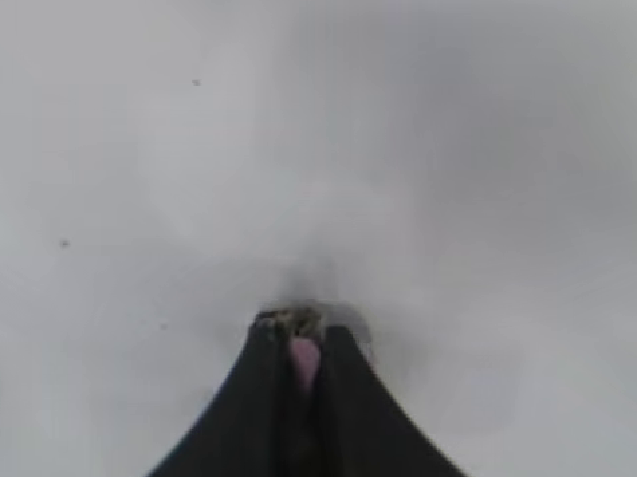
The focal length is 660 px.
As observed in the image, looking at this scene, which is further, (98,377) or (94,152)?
(98,377)

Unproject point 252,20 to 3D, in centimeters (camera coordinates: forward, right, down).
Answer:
(10.1, -1.0, -3.4)

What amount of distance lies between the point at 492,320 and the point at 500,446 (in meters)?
0.031

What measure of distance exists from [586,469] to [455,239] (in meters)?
0.062

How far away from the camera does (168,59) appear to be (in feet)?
0.340

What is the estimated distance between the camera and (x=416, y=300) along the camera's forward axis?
4.87 inches

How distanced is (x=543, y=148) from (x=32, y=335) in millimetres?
100

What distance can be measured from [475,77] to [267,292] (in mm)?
53

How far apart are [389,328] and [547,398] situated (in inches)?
1.40

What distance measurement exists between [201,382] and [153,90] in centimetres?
5.9

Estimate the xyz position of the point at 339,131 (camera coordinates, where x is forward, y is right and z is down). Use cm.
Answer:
(10.9, 0.4, -1.8)

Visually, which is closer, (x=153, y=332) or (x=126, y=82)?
(x=126, y=82)

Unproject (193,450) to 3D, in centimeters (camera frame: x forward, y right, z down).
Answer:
(8.0, -1.5, 2.5)

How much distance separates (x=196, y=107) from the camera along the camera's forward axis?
10.7 centimetres

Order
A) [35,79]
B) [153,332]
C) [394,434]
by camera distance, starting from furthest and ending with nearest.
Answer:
[153,332] > [35,79] > [394,434]

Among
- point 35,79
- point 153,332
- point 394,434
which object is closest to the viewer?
point 394,434

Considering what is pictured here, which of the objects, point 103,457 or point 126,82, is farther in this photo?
point 103,457

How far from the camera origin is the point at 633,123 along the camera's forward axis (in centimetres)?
10.9

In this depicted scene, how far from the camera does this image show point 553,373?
131 mm

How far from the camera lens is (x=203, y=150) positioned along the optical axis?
4.35 inches

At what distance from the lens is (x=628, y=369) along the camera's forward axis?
0.131m

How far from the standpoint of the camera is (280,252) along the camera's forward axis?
119 millimetres

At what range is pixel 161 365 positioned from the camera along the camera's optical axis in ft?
0.427
